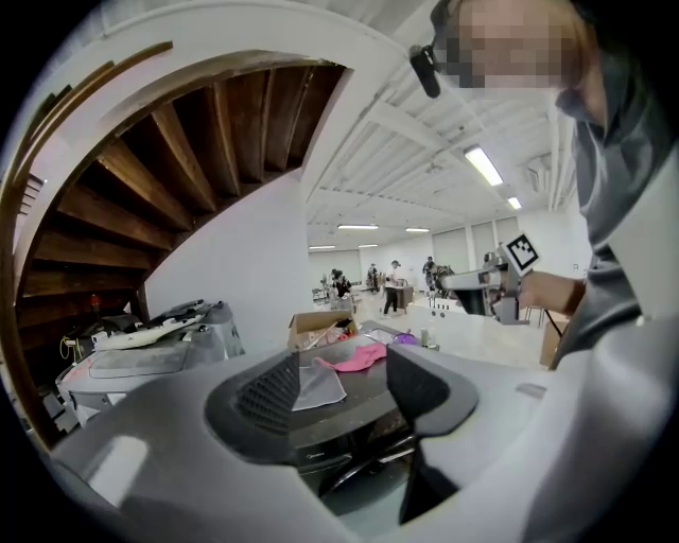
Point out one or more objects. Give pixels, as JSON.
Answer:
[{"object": "machine", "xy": [355, 419]}]

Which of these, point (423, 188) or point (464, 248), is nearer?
point (423, 188)

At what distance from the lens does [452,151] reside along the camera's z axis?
130.3 cm

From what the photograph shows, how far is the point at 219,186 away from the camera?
3.504 feet

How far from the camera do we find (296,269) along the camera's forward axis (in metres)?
1.665

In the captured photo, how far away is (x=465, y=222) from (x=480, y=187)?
2.450 meters

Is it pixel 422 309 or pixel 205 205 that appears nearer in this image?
pixel 205 205

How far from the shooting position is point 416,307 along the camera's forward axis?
10.608ft

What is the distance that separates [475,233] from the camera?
4202 mm

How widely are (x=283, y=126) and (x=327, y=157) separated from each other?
0.538 metres

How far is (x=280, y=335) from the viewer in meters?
1.535

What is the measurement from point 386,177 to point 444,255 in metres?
3.875

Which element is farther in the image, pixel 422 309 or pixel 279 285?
pixel 422 309

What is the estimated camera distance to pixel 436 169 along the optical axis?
4.660 ft

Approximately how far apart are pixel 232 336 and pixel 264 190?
1.424 metres

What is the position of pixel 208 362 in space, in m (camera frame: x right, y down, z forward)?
(-0.438, 0.306, 0.392)

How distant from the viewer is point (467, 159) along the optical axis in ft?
4.777

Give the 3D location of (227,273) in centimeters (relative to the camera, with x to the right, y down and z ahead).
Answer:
(-106.5, 3.3, 131.0)
